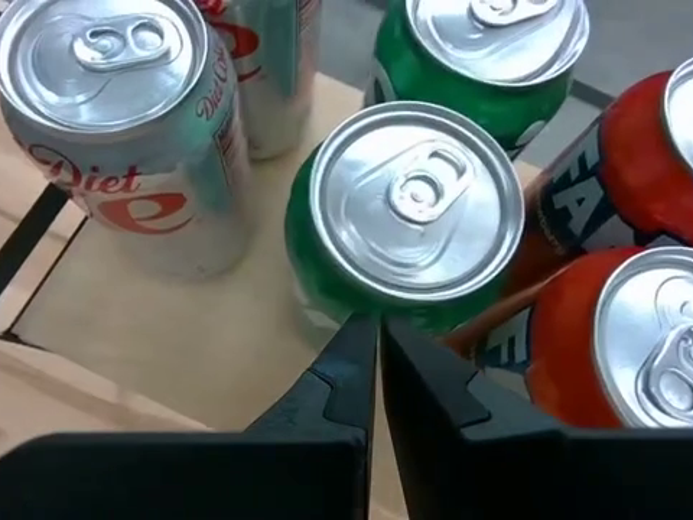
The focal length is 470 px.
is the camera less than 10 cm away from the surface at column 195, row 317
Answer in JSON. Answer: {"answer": false}
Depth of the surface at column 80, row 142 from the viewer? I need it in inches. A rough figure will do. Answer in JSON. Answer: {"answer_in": 5}
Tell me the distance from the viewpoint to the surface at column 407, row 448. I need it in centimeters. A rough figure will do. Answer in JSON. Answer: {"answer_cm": 8}
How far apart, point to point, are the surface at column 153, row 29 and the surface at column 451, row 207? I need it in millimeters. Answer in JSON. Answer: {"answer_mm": 92}
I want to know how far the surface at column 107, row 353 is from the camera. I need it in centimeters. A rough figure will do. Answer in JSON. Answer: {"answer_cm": 21}
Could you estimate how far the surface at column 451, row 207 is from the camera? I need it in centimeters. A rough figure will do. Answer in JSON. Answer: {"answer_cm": 12}
